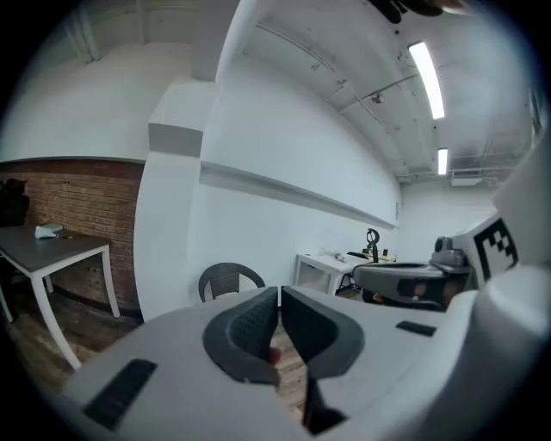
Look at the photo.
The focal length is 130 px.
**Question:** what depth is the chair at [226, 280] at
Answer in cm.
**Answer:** 102.5 centimeters

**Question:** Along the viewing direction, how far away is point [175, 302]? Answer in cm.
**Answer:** 75.3 centimeters

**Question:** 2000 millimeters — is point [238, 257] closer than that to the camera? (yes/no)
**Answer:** Yes

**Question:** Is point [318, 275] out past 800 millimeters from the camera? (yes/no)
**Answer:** Yes

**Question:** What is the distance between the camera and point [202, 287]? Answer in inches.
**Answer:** 30.1 inches

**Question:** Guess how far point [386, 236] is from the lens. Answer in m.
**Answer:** 3.100 meters

